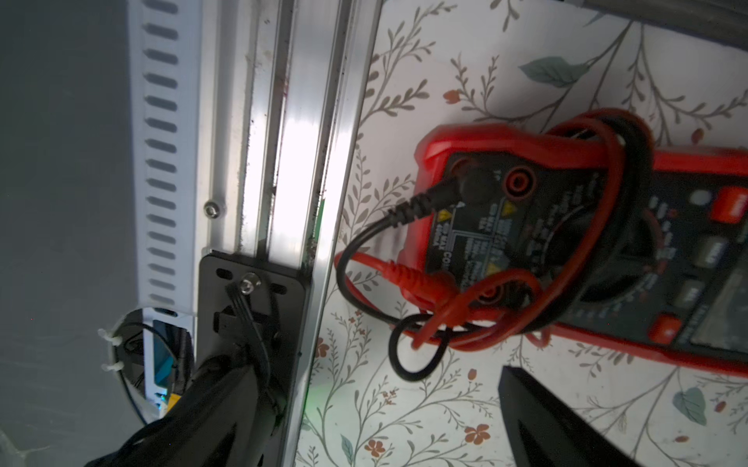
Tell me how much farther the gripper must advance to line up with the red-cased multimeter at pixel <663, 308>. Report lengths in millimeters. 15 millimeters
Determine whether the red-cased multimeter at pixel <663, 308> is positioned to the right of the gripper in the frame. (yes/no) yes
